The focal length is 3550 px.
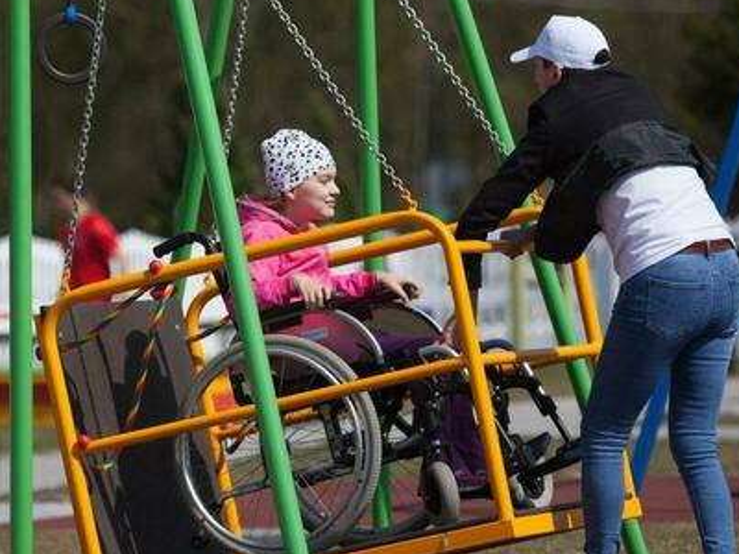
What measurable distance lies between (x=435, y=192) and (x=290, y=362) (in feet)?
210

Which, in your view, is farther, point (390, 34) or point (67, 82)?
point (390, 34)

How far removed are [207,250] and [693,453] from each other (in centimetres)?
159

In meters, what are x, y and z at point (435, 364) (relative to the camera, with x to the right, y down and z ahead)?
(0.17, 0.23, 9.40)

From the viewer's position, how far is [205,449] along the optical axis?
10561 millimetres

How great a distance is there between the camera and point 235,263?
8.88 meters

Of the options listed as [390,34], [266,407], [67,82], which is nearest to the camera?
[266,407]

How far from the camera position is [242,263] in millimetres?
8887

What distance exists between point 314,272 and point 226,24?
175 cm

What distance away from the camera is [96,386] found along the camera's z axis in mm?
10283

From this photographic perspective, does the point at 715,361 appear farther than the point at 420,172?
No

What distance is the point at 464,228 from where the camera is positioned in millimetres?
9536

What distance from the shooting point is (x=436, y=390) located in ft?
32.3

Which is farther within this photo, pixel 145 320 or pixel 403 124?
pixel 403 124

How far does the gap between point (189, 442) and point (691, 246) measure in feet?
5.68

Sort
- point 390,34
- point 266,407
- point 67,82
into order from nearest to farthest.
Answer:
point 266,407, point 67,82, point 390,34

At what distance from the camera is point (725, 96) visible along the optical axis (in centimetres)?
4336

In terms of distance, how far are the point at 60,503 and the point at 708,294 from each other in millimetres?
9640

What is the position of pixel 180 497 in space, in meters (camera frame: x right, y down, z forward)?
(-0.56, 0.65, 10.51)

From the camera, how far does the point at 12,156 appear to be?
9354 mm

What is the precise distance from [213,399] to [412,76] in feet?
214

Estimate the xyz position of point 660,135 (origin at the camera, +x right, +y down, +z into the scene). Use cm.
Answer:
(79, -38, 959)

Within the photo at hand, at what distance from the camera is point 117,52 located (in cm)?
6785
